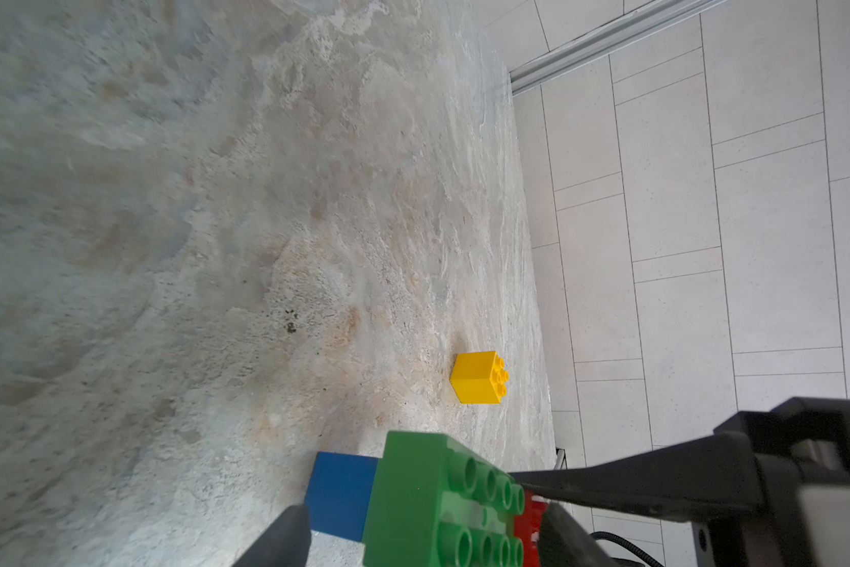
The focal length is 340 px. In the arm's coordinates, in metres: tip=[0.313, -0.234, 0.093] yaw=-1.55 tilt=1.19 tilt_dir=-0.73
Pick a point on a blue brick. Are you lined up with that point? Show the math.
Blue brick: at (340, 497)
Where the gripper would land if it went straight down: (424, 515)
Error right in the picture ≈ 0.028 m (measured parallel to the ground, though from here the point appears left of the landing spot)
Error up in the picture ≈ -0.006 m (measured parallel to the ground, though from here the point appears above the landing spot)
Picture right, in the arm's axes = (cos(yaw), sin(yaw)) = (cos(-1.55), sin(-1.55)) = (0.021, -1.000)
Picture up, in the arm's axes = (-sin(yaw), cos(yaw)) = (1.000, 0.021)
Move = error right * picture right + error up * picture up = 0.028 * (0.021, -1.000) + (-0.006) * (1.000, 0.021) = (-0.005, -0.028) m
Target = tip + move = (0.313, -0.234) + (-0.005, -0.028) = (0.308, -0.262) m
Length of the move = sqrt((-0.005)^2 + (-0.028)^2) = 0.028 m
Lined up (within 0.02 m)? 0.028 >= 0.02, so no
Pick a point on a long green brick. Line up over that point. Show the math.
Long green brick: at (425, 508)
Where the gripper would land if it went straight down: (424, 515)
Error right in the picture ≈ -0.016 m
Error up in the picture ≈ 0.004 m
Picture right, in the arm's axes = (cos(yaw), sin(yaw)) = (cos(-1.55), sin(-1.55)) = (0.021, -1.000)
Picture up, in the arm's axes = (-sin(yaw), cos(yaw)) = (1.000, 0.021)
Move = error right * picture right + error up * picture up = -0.016 * (0.021, -1.000) + 0.004 * (1.000, 0.021) = (0.004, 0.016) m
Target = tip + move = (0.313, -0.234) + (0.004, 0.016) = (0.317, -0.218) m
Length of the move = sqrt(0.004^2 + 0.016^2) = 0.016 m
Lined up already (within 0.02 m)? 0.016 < 0.02, so yes
